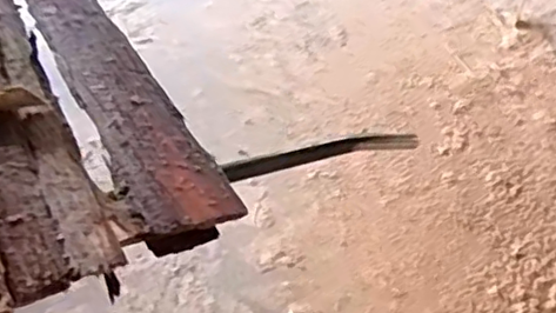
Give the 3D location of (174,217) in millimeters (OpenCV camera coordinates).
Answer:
(-136, 80, 942)

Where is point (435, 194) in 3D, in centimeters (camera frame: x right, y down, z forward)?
(43.6, 10.5, 191.1)

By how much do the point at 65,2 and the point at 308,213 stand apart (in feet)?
2.781

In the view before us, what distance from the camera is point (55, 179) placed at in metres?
0.958

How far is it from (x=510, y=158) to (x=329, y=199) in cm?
55.0

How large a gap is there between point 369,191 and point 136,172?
1010mm

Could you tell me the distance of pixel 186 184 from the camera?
986 millimetres

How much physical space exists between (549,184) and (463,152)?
25.2cm

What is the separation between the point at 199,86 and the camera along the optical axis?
2.293 metres

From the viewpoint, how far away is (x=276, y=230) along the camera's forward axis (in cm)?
183.8

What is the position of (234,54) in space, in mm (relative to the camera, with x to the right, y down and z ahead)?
(-144, -341, 2328)

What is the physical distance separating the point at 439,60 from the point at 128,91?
4.727 ft

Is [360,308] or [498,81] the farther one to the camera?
[498,81]

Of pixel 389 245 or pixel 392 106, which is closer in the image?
pixel 389 245

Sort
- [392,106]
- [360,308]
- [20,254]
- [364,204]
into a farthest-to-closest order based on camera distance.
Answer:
1. [392,106]
2. [364,204]
3. [360,308]
4. [20,254]

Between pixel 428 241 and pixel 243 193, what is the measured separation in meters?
0.504

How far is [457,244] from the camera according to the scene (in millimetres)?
1789

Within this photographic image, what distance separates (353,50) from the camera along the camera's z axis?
238.3cm

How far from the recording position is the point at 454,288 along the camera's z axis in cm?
170.6

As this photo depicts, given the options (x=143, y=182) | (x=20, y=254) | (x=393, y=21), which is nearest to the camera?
(x=20, y=254)

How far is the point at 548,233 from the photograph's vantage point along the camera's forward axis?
1802 mm

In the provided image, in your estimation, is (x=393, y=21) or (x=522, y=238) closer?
(x=522, y=238)

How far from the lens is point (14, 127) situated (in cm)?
101.2
